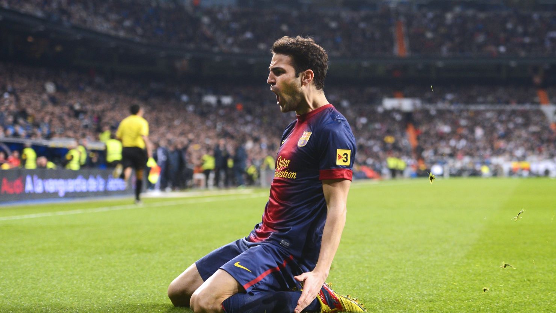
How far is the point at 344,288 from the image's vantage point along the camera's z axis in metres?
4.25

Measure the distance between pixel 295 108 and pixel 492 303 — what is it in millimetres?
1821

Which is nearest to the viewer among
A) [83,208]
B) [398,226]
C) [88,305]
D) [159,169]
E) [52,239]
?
[88,305]

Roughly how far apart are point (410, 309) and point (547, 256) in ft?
9.74

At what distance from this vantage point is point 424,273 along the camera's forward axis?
486 centimetres

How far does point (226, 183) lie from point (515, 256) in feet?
69.4

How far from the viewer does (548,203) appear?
1395cm

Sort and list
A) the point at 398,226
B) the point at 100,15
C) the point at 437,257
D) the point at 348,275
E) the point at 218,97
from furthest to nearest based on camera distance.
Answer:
the point at 218,97 → the point at 100,15 → the point at 398,226 → the point at 437,257 → the point at 348,275

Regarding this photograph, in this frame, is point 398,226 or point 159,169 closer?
point 398,226

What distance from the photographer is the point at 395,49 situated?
4969 centimetres

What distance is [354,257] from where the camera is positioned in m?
5.81

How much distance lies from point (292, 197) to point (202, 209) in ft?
31.3

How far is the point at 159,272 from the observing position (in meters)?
4.98

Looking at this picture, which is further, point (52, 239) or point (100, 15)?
point (100, 15)

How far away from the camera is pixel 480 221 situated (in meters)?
9.80

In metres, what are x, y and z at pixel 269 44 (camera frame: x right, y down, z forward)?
(-0.68, -9.06, 46.19)

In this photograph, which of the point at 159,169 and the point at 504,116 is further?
the point at 504,116

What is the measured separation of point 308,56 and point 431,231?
5.94m

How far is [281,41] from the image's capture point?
3076 mm

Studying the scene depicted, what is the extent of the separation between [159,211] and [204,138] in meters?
25.2

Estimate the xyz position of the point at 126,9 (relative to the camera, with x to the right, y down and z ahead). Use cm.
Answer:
(-1072, -1041, 4034)

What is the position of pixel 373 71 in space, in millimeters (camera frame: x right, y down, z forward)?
(8760, -7783, 52062)

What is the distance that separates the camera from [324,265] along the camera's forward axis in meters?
2.83
